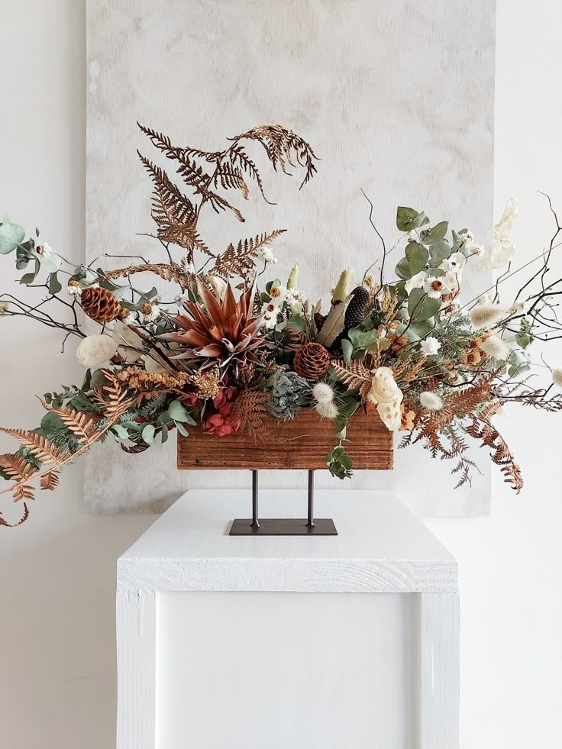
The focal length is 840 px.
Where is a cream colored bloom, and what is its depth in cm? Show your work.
Pixel: (386, 398)
Endpoints: (379, 366), (394, 430)
Apparent span = √((394 - 379)² + (430 - 366)²) = 66 px
Real span ≈ 8.1 cm
Distance = focal length × real span / apparent span = 840 × 8.1 / 66 = 103.1 cm
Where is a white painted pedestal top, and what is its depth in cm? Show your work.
Pixel: (289, 558)
Endpoints: (130, 547), (451, 556)
Apparent span = √((451 - 130)² + (556 - 547)²) = 321 px
Real span ≈ 42.2 cm
Distance = focal length × real span / apparent span = 840 × 42.2 / 321 = 110.4 cm
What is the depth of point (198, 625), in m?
1.090
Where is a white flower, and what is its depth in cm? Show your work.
Pixel: (502, 239)
Endpoints: (493, 269), (514, 198)
Apparent span = √((514 - 493)² + (269 - 198)²) = 74 px
Real span ≈ 10.2 cm
Distance = focal length × real span / apparent span = 840 × 10.2 / 74 = 115.8 cm
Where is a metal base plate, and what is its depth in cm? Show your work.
Pixel: (284, 527)
Endpoints: (230, 527), (335, 527)
Apparent span = 335 - 230 = 105 px
Real span ≈ 15.1 cm
Distance = focal length × real span / apparent span = 840 × 15.1 / 105 = 120.8 cm
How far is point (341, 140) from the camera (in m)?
1.493
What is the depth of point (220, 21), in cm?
148.9
